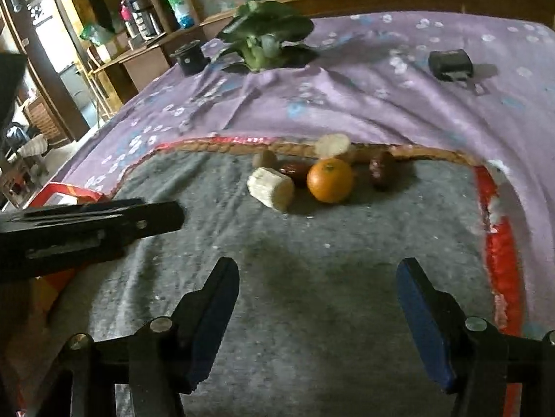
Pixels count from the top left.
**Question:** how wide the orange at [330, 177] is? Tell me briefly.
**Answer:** Just about 1.3 inches.

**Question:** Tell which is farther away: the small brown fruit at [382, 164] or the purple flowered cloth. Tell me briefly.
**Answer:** The purple flowered cloth is the farther one.

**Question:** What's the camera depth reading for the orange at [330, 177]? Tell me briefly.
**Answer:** 8.3 inches or so.

